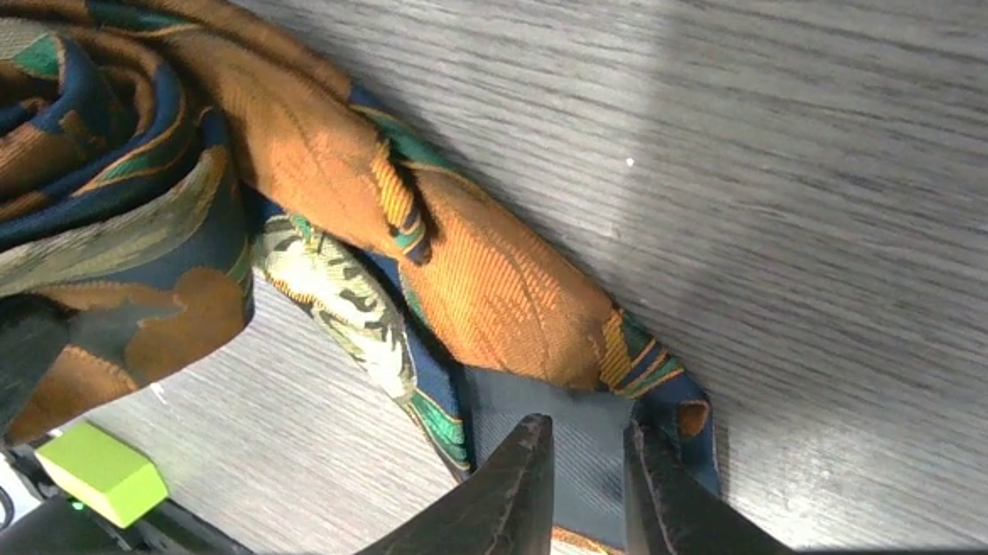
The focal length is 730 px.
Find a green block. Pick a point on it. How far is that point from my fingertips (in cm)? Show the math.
Where the fingertips would meet: pixel (585, 437), depth ≈ 14.9 cm
Green block: pixel (105, 474), depth ≈ 32.4 cm
Forward = object depth − fingertip depth = 32.4 − 14.9 = 17.5 cm
Right of the fingertips ≈ -21.9 cm
Down from the fingertips ≈ 3.9 cm
Total distance = √(forward² + right² + down²) = √(17.5² + (-21.9)² + 3.9²) = 28.3 cm
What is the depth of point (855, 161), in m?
0.10
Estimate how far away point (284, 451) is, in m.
0.25
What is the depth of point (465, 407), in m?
0.16
